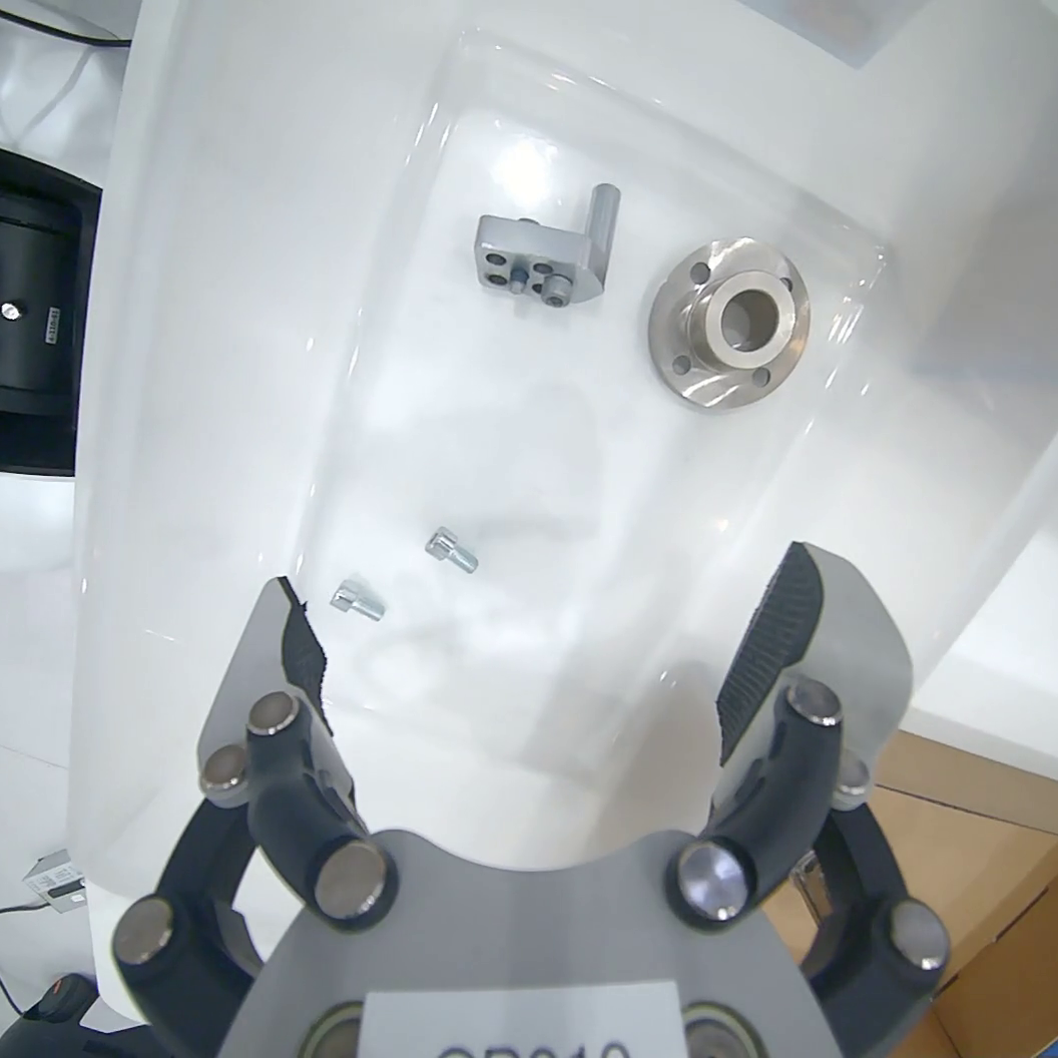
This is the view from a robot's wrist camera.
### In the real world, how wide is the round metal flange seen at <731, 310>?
59 mm

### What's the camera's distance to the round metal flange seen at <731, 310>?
168 mm

